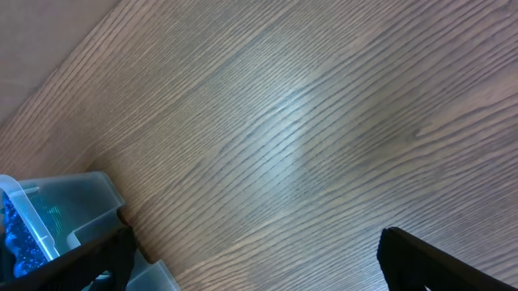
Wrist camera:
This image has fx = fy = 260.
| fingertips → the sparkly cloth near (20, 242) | 354 millimeters |
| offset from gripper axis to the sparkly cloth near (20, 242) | left: 276 millimeters, down: 159 millimeters |
